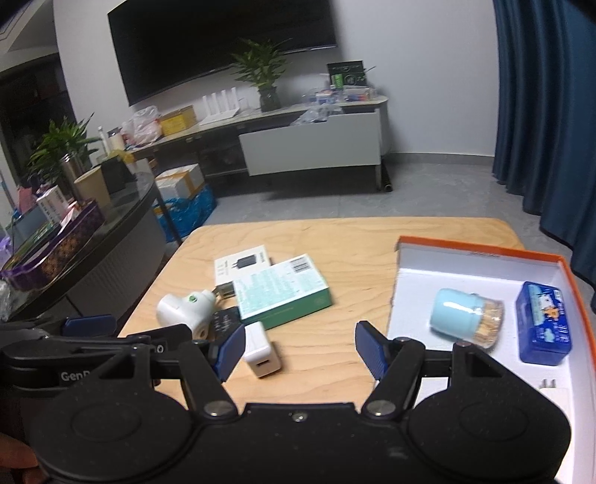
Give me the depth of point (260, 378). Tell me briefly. 260mm.
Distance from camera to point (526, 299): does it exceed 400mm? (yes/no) No
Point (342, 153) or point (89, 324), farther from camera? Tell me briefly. My answer is point (342, 153).
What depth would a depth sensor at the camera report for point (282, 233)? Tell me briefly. I'd estimate 454mm.
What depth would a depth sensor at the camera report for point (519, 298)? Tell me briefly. About 240mm.
